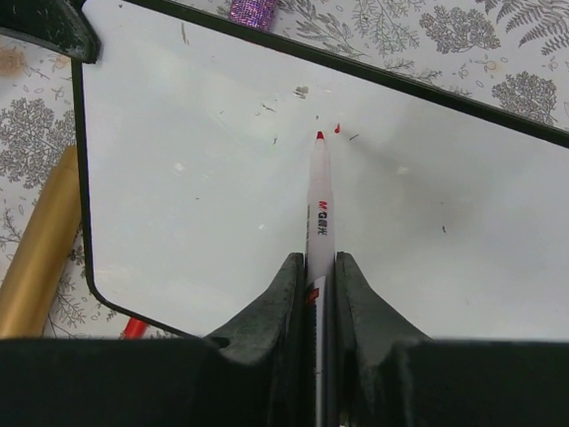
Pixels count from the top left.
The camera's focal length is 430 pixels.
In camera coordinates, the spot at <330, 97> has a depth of 18.0 cm.
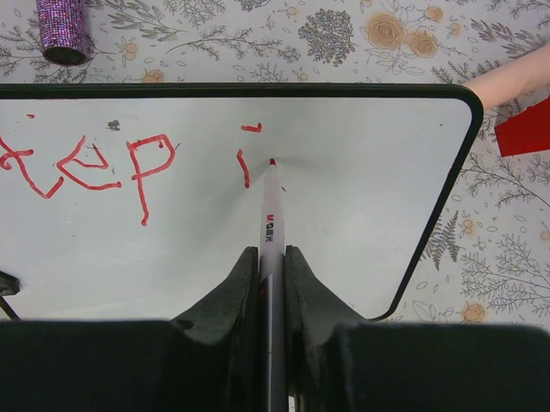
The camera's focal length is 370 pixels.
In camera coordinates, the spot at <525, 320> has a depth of 34.5 cm.
